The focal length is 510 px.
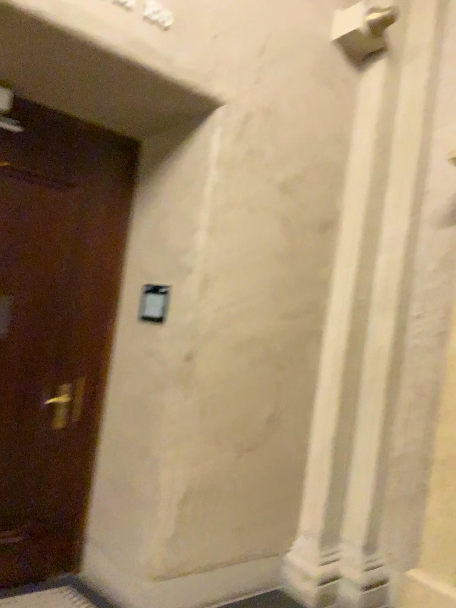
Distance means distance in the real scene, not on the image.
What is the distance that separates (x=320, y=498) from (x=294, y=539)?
30 cm

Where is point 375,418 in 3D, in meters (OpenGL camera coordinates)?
(0.91, -0.72, -3.16)

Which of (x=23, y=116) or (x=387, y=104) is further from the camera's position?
(x=387, y=104)

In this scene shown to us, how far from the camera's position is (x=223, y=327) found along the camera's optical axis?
109 inches

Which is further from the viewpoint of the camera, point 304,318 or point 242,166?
point 304,318

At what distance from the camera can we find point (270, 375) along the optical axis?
3010 millimetres

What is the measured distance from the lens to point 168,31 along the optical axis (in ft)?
8.02

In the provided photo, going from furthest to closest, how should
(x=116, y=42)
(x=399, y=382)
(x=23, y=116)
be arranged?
(x=399, y=382), (x=23, y=116), (x=116, y=42)

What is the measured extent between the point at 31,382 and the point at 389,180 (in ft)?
8.08

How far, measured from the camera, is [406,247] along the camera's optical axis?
3.20 m

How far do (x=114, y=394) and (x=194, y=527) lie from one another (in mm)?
844

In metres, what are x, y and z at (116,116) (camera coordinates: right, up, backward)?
(-0.61, 1.01, -2.77)

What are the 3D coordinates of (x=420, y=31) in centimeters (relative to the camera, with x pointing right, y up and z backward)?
(124, 175, -330)

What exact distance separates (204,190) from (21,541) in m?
2.10

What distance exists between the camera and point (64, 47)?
7.32ft

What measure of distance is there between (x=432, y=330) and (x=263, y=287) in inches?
42.2

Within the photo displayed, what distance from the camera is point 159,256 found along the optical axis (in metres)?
2.81

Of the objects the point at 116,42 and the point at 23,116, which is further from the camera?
the point at 23,116

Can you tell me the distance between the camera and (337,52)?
3.20 metres

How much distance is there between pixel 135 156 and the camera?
9.92 ft

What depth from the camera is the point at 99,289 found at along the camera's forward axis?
2.94 meters

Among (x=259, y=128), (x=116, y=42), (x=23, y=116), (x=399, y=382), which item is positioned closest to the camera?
(x=116, y=42)

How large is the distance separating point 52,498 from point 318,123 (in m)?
2.68
